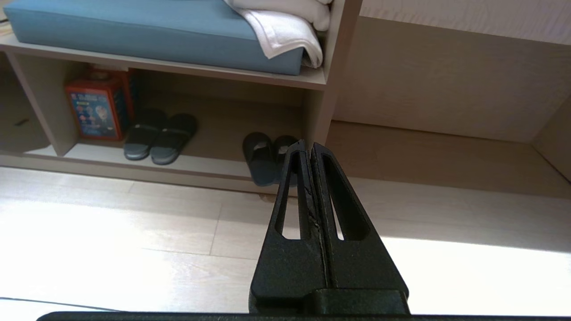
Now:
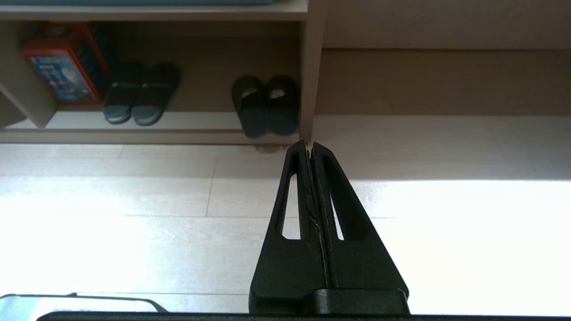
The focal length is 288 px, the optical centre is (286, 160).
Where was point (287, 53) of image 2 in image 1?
[292, 118]
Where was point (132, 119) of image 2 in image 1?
[149, 158]
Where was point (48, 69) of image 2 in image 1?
[83, 106]
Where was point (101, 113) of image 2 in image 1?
[121, 149]
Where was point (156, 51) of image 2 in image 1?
[176, 103]
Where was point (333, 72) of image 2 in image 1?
[330, 139]
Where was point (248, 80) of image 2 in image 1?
[259, 136]
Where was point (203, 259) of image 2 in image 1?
[204, 296]
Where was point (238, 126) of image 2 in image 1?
[248, 174]
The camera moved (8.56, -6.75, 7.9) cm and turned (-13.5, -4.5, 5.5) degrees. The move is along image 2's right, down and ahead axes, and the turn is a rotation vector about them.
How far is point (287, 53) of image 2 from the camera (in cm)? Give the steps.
In image 1: (292, 118)
Lens distortion: small
Without the rotation = (292, 118) rotated by (13.5, 4.5, -5.5) degrees = (308, 43)
Disparity in x = 308 - 287 = 21 px
Pixels from centre = 308 - 286 = 22 px
Depth = (focal length × move right - pixels from centre × move ahead) / disparity = (288 × 8.56 - 22 × 7.9) / 21 = (2465.28 - 173.8) / 21 = 2291.48 / 21 = 109.1 cm
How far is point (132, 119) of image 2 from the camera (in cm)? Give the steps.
In image 1: (149, 158)
Lens distortion: small
Without the rotation = (149, 158) rotated by (13.5, 4.5, -5.5) degrees = (170, 102)
Disparity in x = 170 - 132 = 38 px
Pixels from centre = 170 - 286 = -116 px
Depth = (focal length × move right - pixels from centre × move ahead) / disparity = (288 × 8.56 - (-116) × 7.9) / 38 = (2465.28 - (-916.4)) / 38 = 3381.68 / 38 = 89.0 cm
